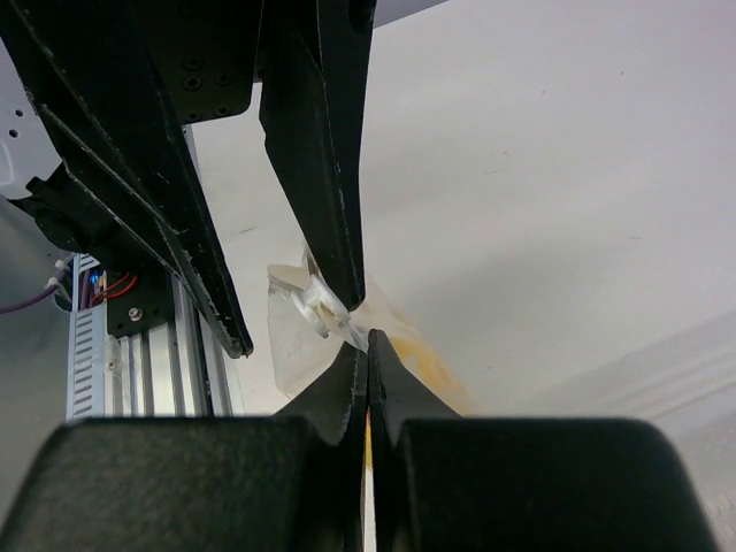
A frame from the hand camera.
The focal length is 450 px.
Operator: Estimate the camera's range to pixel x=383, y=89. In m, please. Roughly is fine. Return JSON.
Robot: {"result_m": 0.58}
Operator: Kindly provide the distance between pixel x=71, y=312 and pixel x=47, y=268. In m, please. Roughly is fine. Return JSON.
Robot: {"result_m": 0.09}
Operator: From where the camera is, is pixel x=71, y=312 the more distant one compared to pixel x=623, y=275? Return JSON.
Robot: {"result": true}
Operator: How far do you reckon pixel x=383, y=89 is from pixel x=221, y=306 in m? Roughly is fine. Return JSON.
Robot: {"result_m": 0.54}
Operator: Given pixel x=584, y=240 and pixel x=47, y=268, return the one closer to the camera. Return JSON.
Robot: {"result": "pixel x=584, y=240"}
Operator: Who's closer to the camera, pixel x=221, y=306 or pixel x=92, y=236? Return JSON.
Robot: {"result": "pixel x=221, y=306"}
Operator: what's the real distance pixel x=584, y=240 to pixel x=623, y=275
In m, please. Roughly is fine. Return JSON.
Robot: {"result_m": 0.05}
